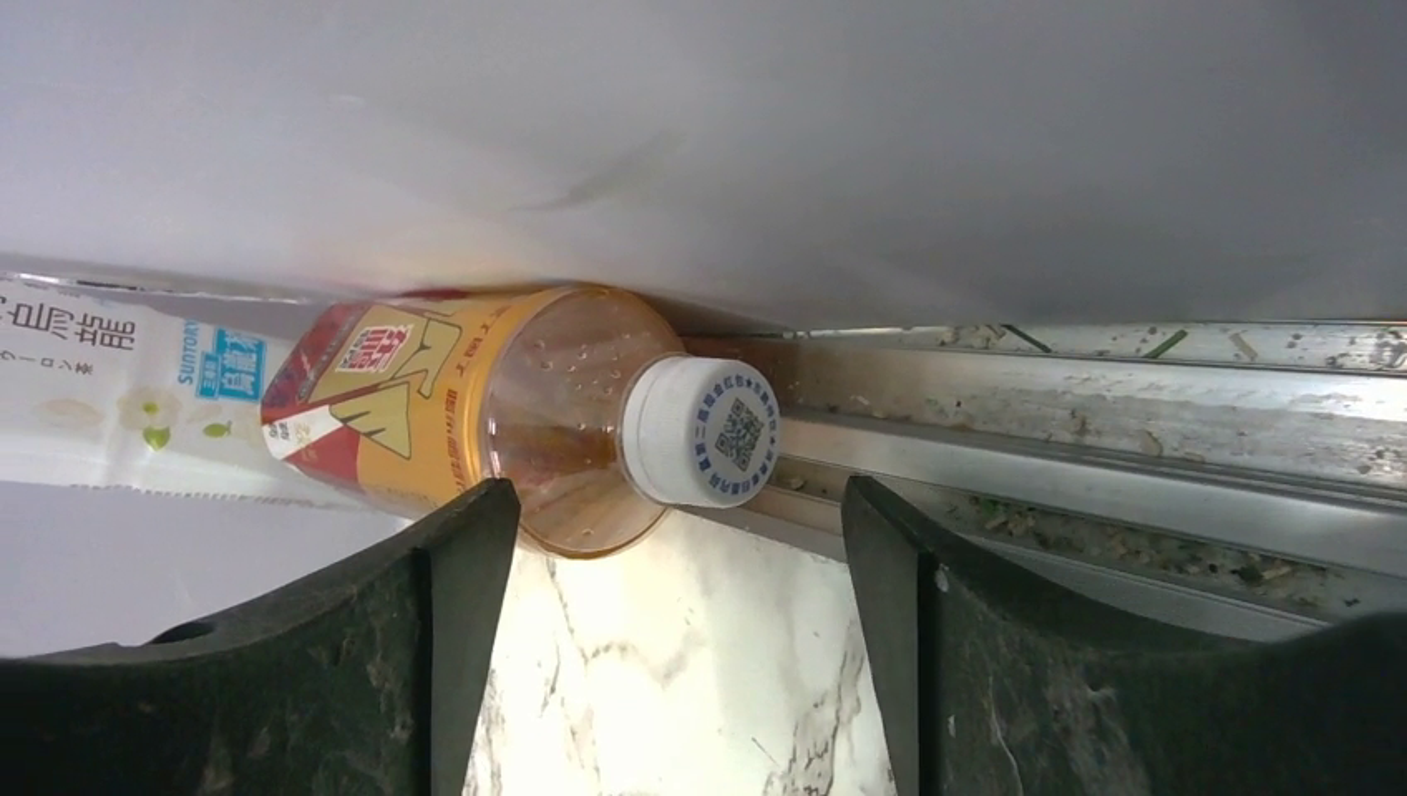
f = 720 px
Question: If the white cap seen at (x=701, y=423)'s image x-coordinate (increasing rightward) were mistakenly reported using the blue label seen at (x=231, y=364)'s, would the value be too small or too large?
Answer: Too small.

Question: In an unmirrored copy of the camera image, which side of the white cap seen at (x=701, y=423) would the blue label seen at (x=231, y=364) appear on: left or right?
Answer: Left.

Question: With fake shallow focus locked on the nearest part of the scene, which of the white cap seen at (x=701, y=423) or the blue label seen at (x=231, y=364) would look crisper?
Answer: The white cap.

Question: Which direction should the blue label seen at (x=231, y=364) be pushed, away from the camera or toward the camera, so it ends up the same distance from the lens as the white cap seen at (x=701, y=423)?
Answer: Toward the camera.

